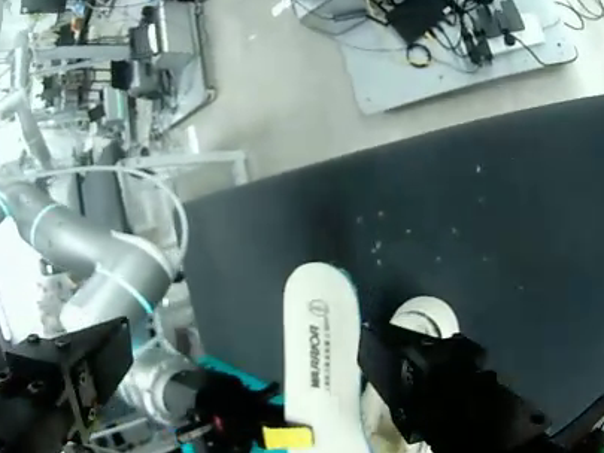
**Question:** Tell me how much more distant the spot at pixel (x=75, y=78) is than the spot at pixel (x=236, y=130).
**Answer:** Depth difference is 3.8ft.

**Question:** Depth to the insole @ (x=324, y=383), please.
**Answer:** Close to 0.7ft.

**Question:** What's the camera depth reading for the spot at pixel (x=97, y=443)?
**Answer:** Estimated at 8.8ft.

